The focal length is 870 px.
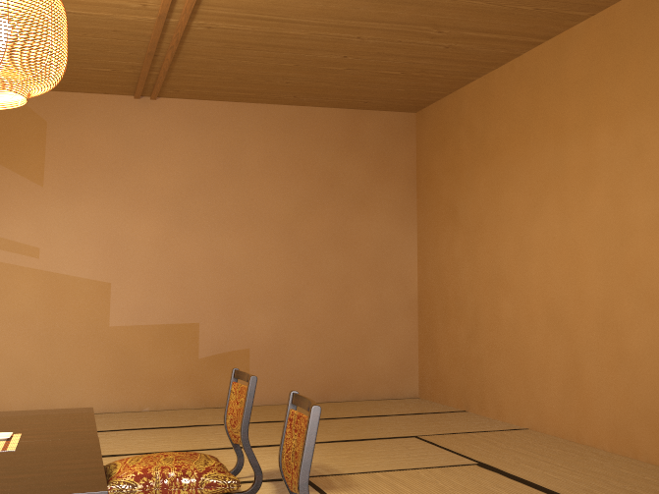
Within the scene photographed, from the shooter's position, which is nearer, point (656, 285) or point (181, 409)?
point (656, 285)

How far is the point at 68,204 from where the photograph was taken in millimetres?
6841

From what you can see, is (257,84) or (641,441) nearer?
(641,441)

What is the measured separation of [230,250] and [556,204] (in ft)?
9.36

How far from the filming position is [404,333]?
755cm

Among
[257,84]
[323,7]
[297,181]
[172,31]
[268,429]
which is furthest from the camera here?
[297,181]

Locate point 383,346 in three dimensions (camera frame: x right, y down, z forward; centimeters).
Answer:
(47, 86, 749)

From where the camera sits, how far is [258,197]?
23.8 feet

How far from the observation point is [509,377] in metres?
5.96

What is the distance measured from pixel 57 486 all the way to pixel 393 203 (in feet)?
17.7

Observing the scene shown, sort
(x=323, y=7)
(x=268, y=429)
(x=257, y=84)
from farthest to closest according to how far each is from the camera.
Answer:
(x=257, y=84) > (x=268, y=429) > (x=323, y=7)

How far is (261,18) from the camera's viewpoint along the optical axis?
5.11 meters

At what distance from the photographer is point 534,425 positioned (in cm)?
562

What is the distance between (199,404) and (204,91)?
8.14ft

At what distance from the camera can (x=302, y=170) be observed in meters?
7.38

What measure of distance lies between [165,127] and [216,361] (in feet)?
6.34

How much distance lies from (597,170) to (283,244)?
3.04m

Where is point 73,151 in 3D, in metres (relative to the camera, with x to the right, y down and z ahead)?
(-1.99, -0.73, 6.88)

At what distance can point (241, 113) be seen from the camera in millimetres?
7265

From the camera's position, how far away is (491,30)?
5.35 m

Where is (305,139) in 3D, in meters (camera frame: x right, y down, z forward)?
(-0.20, -0.90, 7.41)

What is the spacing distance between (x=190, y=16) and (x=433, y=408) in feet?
11.6

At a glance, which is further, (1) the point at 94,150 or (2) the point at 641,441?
(1) the point at 94,150
